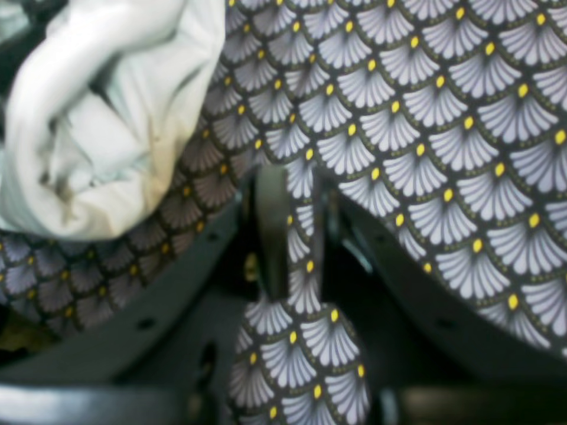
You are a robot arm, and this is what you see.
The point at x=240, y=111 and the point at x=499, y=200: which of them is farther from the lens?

point at x=240, y=111

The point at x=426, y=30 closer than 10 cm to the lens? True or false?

false

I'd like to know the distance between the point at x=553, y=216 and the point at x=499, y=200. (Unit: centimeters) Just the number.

2.3

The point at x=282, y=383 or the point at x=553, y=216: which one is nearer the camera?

point at x=553, y=216

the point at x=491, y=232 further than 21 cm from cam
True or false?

false

